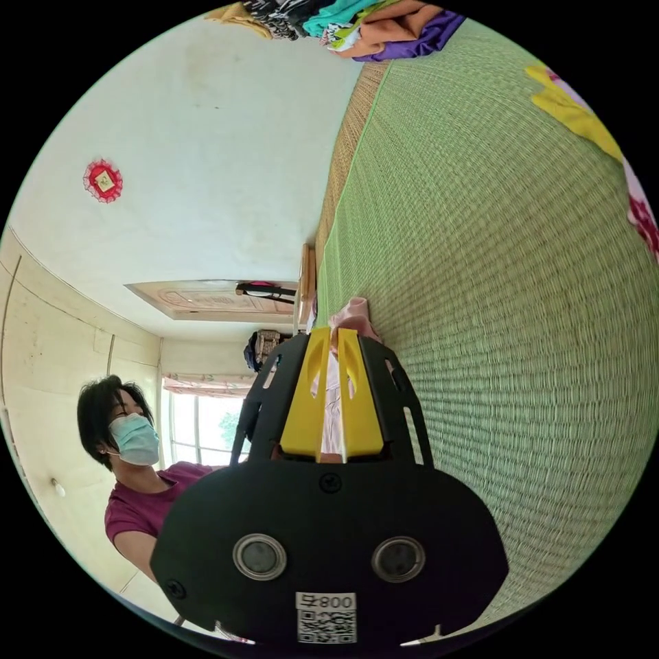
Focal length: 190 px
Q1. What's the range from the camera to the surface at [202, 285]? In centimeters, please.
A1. In this image, the depth of the surface at [202, 285] is roughly 154.2 centimeters.

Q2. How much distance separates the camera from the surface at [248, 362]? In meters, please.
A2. The distance from the camera to the surface at [248, 362] is 2.644 meters.

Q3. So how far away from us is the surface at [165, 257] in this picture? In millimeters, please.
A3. The depth of the surface at [165, 257] is 1050 millimeters.

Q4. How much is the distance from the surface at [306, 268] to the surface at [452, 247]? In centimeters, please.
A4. Between the surface at [306, 268] and the surface at [452, 247], the distance is 95.9 centimeters.

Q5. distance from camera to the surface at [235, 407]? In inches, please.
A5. The surface at [235, 407] lies at roughly 122.6 inches from the camera.

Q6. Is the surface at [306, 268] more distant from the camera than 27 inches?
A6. yes

